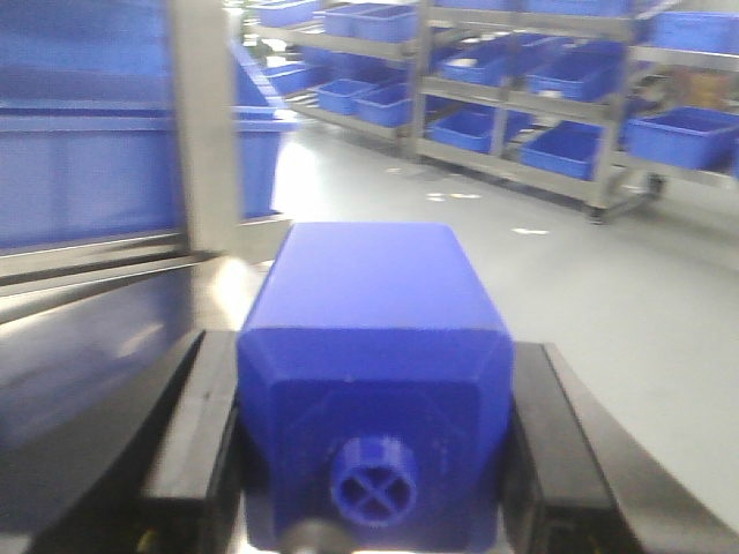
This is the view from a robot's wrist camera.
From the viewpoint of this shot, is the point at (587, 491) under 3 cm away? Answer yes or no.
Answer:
no
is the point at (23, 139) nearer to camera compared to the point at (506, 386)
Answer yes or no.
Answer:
no
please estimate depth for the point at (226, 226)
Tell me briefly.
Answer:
About 73.1 cm from the camera.
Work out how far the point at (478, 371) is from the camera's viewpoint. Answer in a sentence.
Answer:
Its depth is about 8.4 cm.
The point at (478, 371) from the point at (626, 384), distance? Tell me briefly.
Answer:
Roughly 194.4 cm in a straight line.
